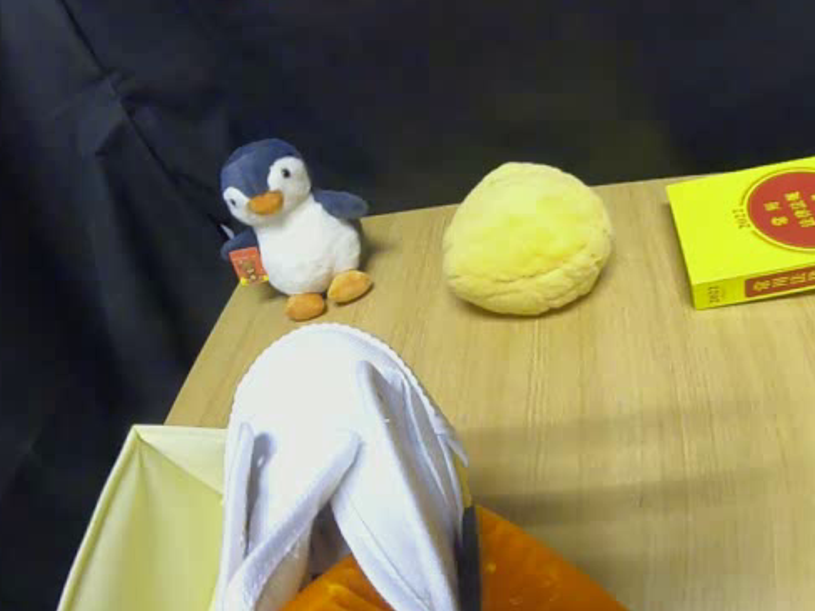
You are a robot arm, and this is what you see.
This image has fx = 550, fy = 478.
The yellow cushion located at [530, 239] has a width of 14.9 cm.
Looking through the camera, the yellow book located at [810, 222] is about 44.4 cm away.
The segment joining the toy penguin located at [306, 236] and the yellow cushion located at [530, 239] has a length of 25.7 cm.
